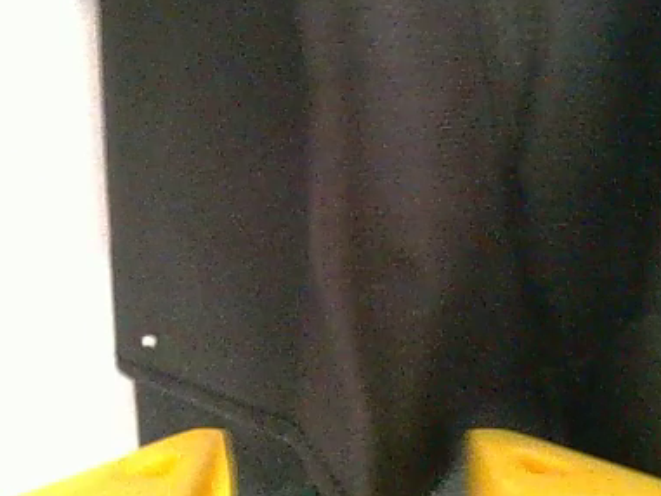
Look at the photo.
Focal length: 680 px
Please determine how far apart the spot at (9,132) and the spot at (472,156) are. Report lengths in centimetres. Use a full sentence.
In the real scene, the spot at (9,132) and the spot at (472,156) are separated by 13.1 cm, point to point.
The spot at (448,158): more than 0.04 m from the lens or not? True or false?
true
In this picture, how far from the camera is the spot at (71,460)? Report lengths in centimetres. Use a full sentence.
The distance from the camera to the spot at (71,460) is 19.7 cm.
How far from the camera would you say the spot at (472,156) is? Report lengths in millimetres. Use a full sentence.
The spot at (472,156) has a depth from the camera of 95 mm.
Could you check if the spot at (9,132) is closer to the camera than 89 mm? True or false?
false
